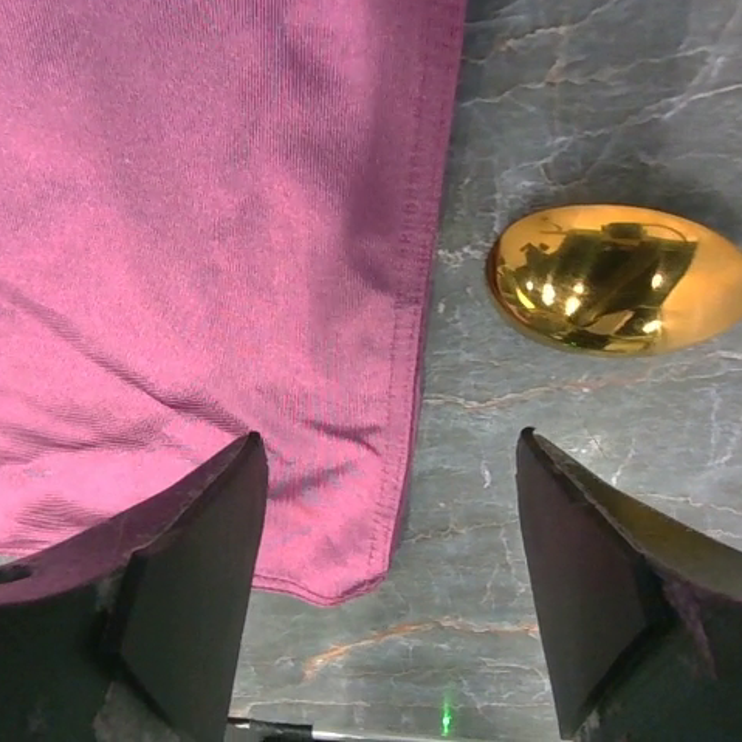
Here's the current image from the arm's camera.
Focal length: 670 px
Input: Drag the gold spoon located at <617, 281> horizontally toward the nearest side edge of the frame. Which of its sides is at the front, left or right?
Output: Right.
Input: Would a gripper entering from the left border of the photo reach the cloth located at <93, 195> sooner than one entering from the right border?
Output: Yes.
